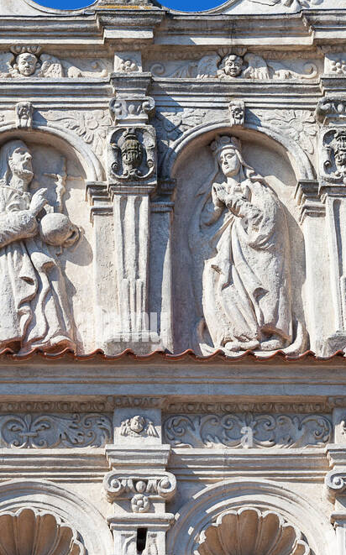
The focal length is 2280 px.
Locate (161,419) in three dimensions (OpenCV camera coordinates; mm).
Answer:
(-84, 1059, 16974)

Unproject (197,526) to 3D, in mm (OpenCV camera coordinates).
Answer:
(183, 1831, 16730)

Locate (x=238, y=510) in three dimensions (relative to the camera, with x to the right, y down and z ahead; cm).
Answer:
(48, 173, 1682)

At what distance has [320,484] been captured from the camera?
55.7 feet

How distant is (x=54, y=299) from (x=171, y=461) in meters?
1.80

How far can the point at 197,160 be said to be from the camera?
18.6 metres

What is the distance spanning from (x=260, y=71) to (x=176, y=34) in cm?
76

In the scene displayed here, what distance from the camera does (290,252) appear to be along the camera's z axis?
1825 cm

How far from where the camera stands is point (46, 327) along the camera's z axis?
58.0ft

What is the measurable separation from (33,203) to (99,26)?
164 cm

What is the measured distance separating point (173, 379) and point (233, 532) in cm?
123

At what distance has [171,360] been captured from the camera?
16.8m

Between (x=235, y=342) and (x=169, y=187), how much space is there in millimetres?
1416

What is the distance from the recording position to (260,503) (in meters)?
16.9

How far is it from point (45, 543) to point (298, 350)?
2.50 metres

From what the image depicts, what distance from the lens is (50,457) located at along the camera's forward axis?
16882 millimetres

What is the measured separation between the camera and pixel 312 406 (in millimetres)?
17097

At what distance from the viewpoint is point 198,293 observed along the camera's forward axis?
1807cm
